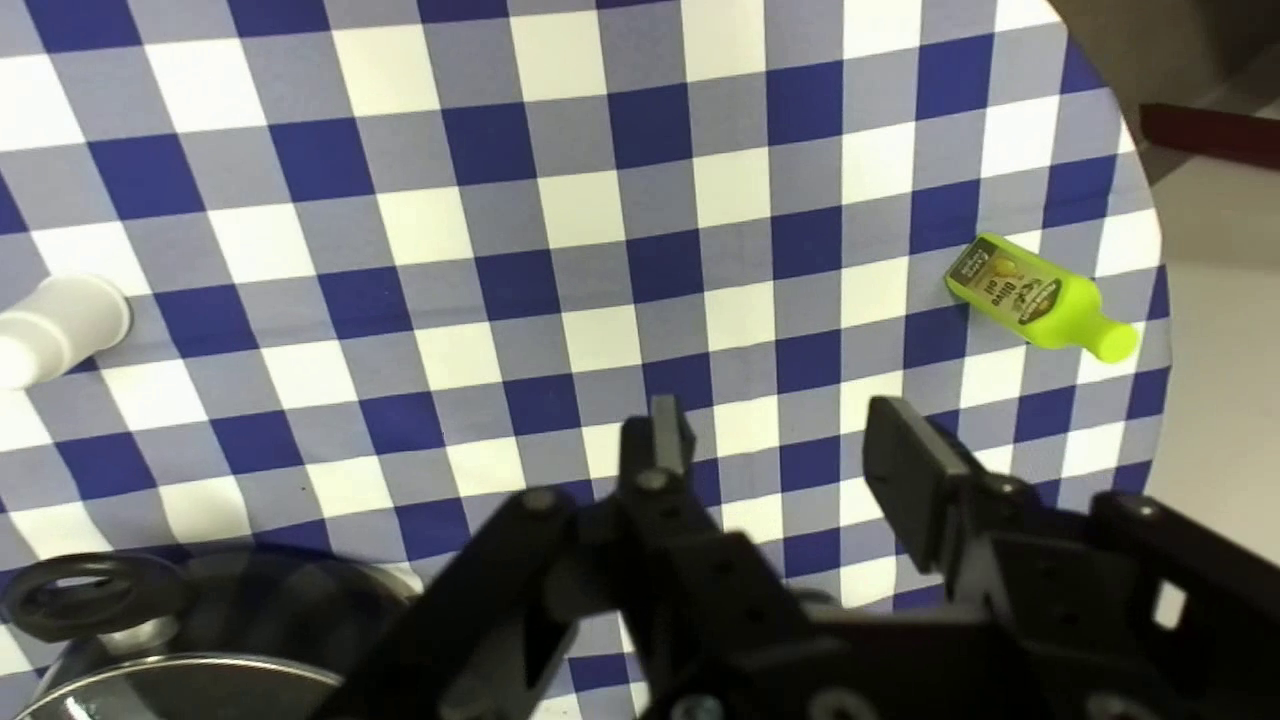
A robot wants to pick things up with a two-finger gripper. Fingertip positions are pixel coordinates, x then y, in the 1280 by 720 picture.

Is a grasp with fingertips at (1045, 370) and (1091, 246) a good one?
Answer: Yes

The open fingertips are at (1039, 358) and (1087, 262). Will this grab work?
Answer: Yes

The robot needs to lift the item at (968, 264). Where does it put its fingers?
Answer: [[1025, 361], [1101, 263]]

